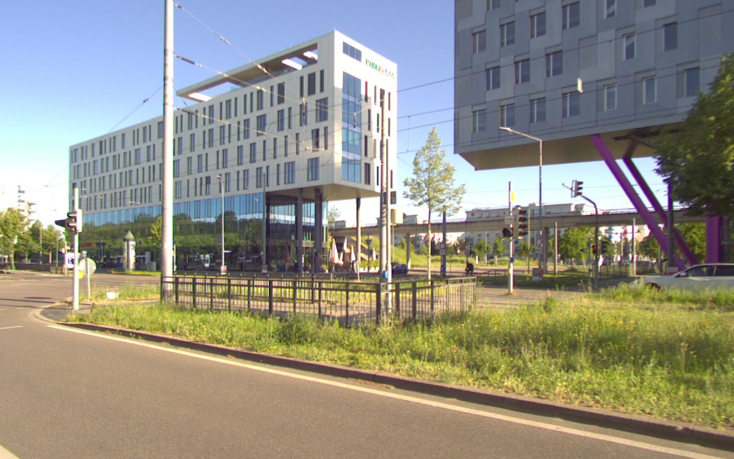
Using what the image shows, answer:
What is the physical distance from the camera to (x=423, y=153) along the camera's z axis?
902 inches

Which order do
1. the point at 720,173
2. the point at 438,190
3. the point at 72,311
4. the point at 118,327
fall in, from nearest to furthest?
the point at 118,327 < the point at 72,311 < the point at 438,190 < the point at 720,173

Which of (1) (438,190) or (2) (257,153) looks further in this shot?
(2) (257,153)

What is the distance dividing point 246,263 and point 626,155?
153 feet

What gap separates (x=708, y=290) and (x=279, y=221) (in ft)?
185

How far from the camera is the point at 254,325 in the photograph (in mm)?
9574

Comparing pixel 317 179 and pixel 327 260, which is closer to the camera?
pixel 317 179

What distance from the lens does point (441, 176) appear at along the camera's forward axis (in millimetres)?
23123

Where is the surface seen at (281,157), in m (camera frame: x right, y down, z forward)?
(-11.17, -9.04, 64.97)

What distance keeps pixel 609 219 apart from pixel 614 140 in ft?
62.7

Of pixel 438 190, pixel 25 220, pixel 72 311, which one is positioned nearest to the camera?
pixel 72 311

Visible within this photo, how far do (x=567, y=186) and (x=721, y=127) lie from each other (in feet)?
29.2

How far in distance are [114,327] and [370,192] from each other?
5741 centimetres

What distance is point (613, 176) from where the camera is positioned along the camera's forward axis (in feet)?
141

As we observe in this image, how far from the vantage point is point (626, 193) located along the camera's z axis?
42365mm

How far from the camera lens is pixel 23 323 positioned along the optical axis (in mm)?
10973

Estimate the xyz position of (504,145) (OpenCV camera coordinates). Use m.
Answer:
(12.56, -7.50, 48.14)

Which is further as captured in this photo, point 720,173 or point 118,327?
point 720,173

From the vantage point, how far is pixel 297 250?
6289 cm

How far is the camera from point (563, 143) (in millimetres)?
47003

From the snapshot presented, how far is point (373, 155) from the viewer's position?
67.2 metres

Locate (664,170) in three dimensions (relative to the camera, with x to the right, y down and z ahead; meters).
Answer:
(16.57, -3.16, 30.02)

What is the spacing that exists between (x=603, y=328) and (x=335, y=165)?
2121 inches
